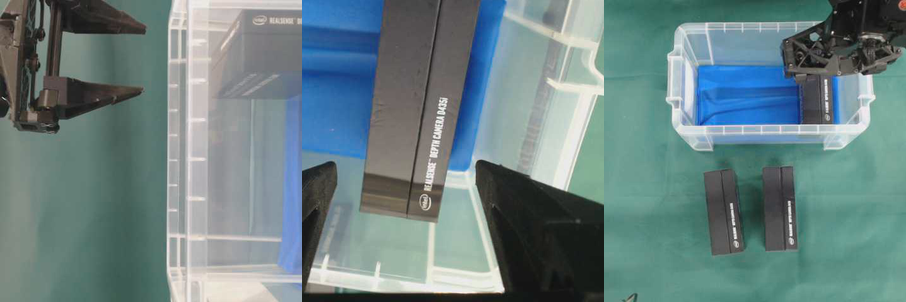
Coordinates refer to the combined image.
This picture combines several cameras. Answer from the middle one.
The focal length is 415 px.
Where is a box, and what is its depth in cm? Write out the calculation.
Location: (420, 104)
Edges: (373, 99), (459, 109)
Apparent span = √((459 − 373)² + (109 − 99)²) = 87 px
Physical span ≈ 5.2 cm
Distance = focal length × physical span ÷ apparent span = 415 × 5.2 ÷ 87 = 24.8 cm
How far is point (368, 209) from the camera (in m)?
0.271
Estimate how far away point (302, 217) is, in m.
0.121
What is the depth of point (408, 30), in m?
0.231
